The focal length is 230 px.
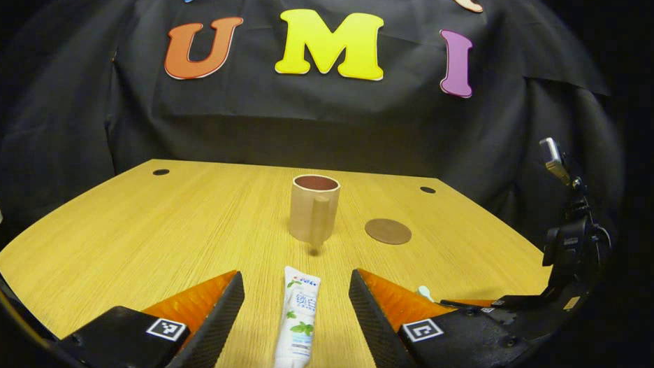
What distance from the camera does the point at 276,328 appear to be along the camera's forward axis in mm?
173

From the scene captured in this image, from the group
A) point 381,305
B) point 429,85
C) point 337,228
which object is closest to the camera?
point 381,305

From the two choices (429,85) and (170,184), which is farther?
(429,85)

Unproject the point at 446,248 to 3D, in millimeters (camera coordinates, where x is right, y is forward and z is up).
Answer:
(213, 339, -124)

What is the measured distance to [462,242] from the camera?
35.7 centimetres

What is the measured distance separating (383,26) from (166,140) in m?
0.85

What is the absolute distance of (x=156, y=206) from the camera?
338 mm

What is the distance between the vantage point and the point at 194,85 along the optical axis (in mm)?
549

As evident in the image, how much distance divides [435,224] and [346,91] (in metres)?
0.47

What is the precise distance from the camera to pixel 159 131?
22.82 inches

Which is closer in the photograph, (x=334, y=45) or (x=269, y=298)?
(x=269, y=298)

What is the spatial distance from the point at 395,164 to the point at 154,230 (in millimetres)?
685

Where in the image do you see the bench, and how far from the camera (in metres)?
(136, 236), 0.242 metres

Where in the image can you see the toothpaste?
(295, 323)

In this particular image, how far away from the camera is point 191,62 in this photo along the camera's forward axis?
0.53m

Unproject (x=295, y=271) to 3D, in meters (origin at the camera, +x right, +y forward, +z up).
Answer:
(-0.034, 0.242, -0.117)

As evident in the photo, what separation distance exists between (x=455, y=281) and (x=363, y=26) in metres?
0.79

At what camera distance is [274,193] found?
479 mm

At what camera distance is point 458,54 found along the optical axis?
56.7cm
